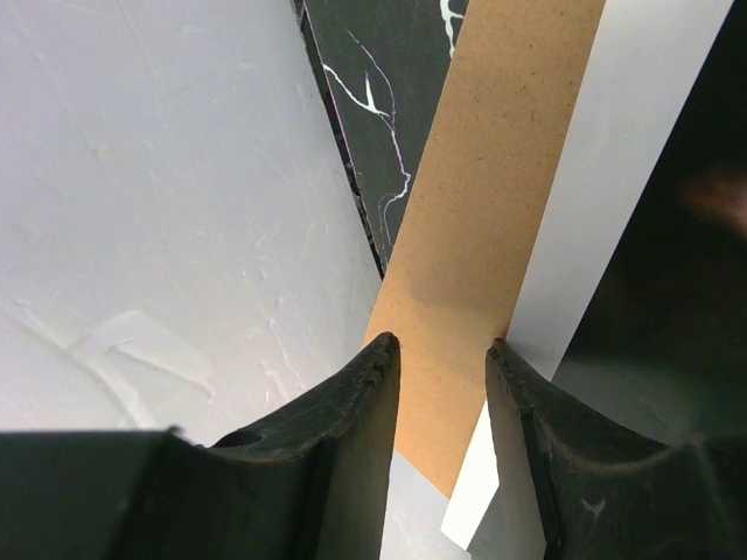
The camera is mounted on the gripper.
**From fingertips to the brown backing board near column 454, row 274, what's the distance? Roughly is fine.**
about 21 mm

